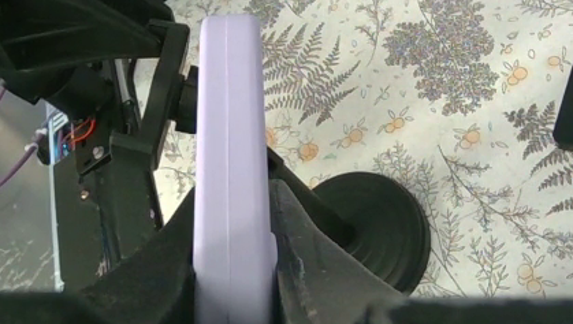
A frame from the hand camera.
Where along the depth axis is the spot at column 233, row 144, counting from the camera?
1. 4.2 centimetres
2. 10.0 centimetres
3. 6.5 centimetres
2. 10.0 centimetres
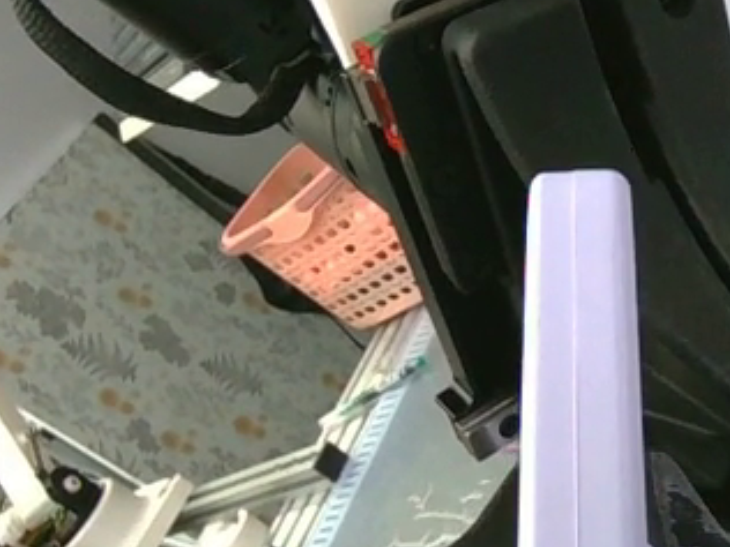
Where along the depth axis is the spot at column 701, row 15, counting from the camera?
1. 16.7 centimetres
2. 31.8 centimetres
1. 16.7 centimetres
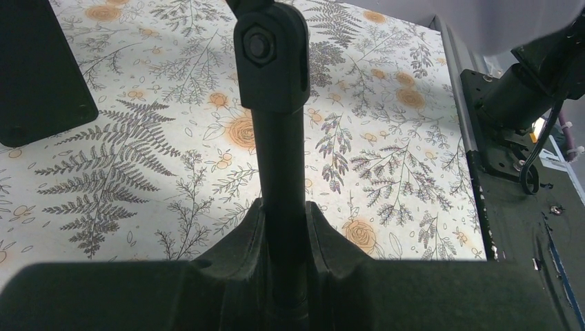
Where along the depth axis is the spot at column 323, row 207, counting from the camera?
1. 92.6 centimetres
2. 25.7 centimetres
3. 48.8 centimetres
2. 25.7 centimetres
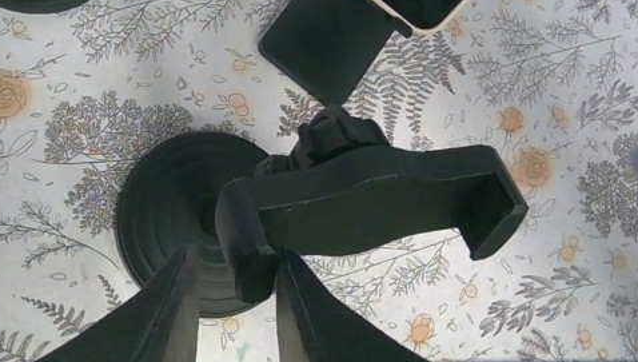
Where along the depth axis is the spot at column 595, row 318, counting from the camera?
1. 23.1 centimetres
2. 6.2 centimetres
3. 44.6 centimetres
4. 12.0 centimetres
3. 44.6 centimetres
